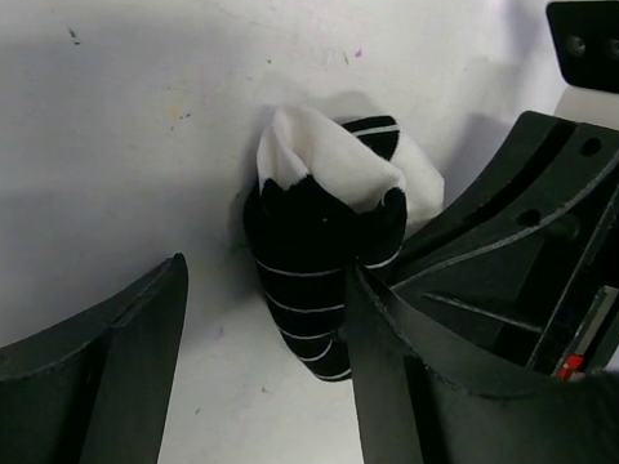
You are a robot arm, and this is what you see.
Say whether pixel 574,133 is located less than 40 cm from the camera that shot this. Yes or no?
Yes
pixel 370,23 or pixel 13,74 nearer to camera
Pixel 13,74
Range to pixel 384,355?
9.3 cm
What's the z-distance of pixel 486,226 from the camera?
18.6 cm
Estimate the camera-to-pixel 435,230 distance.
19.8 cm
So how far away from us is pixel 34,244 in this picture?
12.0 cm
